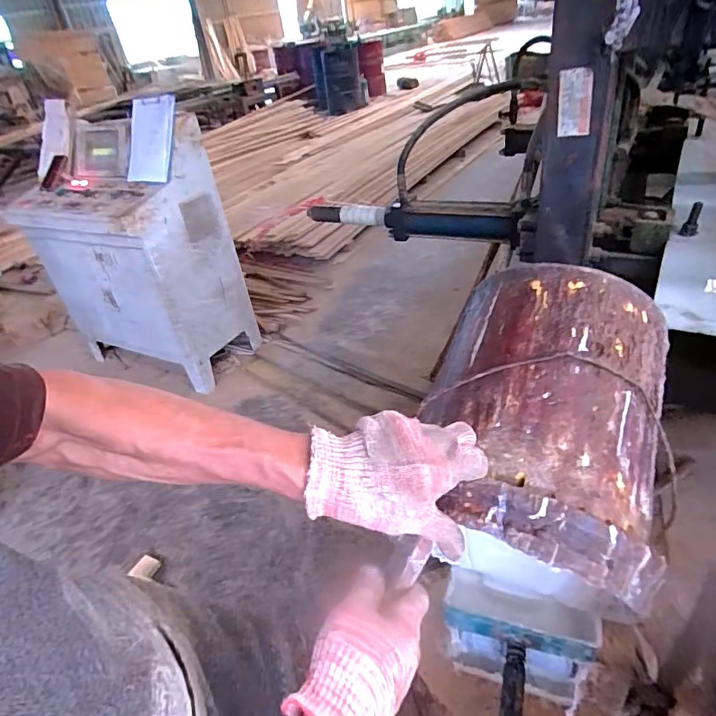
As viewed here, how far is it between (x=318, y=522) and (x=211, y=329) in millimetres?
1107

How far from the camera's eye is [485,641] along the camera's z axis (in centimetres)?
69.3

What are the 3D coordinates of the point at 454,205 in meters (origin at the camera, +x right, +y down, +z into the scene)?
(0.232, -0.366, 1.146)

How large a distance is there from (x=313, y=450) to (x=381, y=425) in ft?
0.205

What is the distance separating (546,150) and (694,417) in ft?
4.063

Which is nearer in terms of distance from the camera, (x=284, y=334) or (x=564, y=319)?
(x=564, y=319)

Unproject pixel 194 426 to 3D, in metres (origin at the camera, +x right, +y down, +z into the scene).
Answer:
(-0.133, 0.056, 0.388)

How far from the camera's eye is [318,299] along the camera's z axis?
290.3 centimetres

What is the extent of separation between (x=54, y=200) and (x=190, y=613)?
6.980 ft

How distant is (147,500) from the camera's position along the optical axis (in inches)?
67.92

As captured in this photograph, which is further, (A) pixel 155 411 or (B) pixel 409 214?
(B) pixel 409 214

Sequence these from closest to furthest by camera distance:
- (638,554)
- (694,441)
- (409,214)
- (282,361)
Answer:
(638,554), (409,214), (694,441), (282,361)

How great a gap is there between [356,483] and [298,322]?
7.462 feet

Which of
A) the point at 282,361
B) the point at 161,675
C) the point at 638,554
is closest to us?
the point at 161,675

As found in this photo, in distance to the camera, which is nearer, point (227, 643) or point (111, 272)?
point (227, 643)

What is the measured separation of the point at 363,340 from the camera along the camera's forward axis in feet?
7.990

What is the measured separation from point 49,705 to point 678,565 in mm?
1741

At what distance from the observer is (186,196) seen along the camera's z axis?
191.6 cm

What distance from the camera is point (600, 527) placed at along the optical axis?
39.7 cm

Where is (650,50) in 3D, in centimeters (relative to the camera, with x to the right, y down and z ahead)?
(45.9, -48.2, 74.9)

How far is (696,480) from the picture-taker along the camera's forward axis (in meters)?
1.526

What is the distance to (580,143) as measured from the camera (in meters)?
0.853

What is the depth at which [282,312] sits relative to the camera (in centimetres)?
276.8
